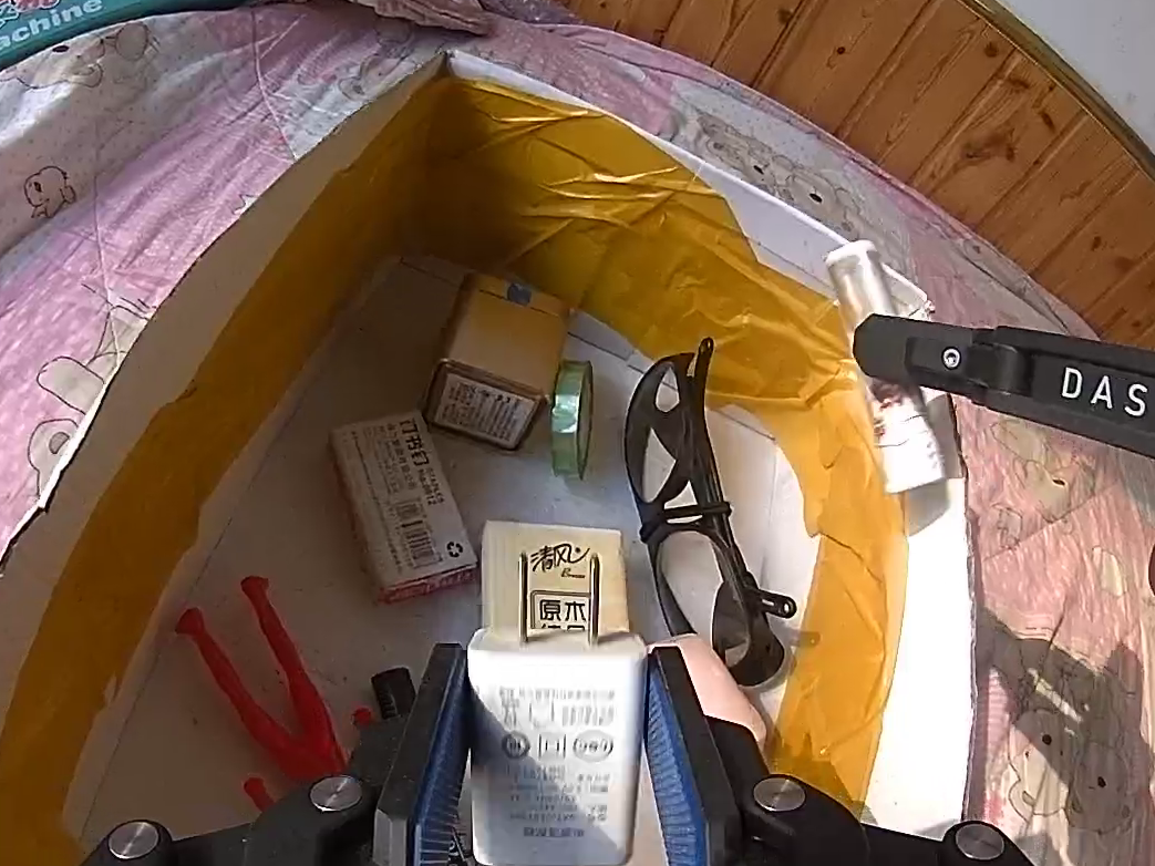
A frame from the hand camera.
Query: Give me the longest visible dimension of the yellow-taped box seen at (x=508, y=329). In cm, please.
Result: 6.5 cm.
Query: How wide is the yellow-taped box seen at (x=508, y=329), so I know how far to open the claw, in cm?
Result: 4.3 cm.
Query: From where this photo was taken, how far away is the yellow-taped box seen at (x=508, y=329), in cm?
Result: 25.8 cm.
